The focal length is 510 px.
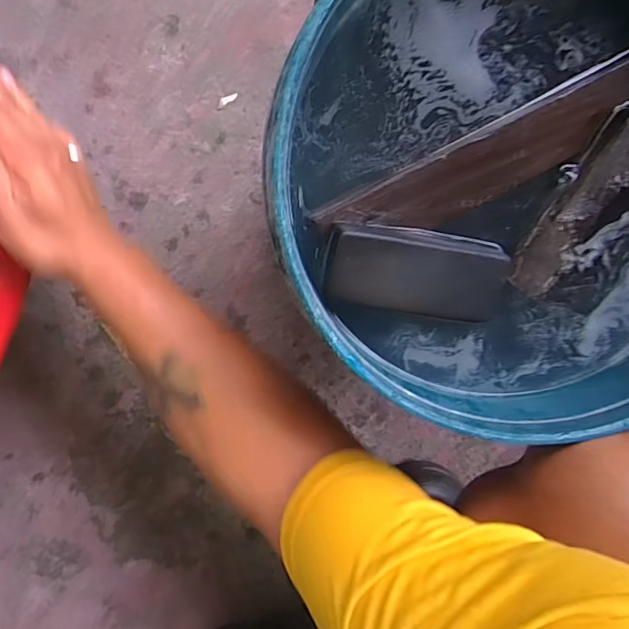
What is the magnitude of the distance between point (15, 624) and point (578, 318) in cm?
73.3

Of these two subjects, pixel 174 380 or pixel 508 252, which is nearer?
pixel 508 252

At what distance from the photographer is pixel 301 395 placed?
15.31 inches

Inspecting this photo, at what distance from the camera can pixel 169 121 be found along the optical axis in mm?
542

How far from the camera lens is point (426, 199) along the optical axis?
1.047 ft

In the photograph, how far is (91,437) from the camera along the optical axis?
0.601m

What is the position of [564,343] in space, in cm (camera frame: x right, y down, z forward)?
(16.4, 1.9, 34.7)

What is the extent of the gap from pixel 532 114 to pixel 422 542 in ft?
0.831

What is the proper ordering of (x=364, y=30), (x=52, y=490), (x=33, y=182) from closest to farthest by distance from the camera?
(x=364, y=30), (x=33, y=182), (x=52, y=490)

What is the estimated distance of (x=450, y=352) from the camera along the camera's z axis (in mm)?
339

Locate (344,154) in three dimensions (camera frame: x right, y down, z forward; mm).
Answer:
(18, -99, 312)

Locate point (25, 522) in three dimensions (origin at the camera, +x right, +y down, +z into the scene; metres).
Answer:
(-0.352, 0.253, 0.609)

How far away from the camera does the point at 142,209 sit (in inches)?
21.88

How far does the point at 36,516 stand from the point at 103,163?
0.430 meters

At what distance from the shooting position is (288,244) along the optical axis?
0.261 meters

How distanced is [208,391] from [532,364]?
22.0 centimetres

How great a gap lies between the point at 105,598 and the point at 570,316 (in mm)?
630

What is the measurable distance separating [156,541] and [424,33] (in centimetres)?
62.7

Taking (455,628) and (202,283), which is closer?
(455,628)

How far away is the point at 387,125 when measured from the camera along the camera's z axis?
0.311 metres

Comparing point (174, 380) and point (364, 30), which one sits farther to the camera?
point (174, 380)

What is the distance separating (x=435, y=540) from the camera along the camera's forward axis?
0.271 meters

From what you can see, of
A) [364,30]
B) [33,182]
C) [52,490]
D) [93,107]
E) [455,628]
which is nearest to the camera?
[455,628]
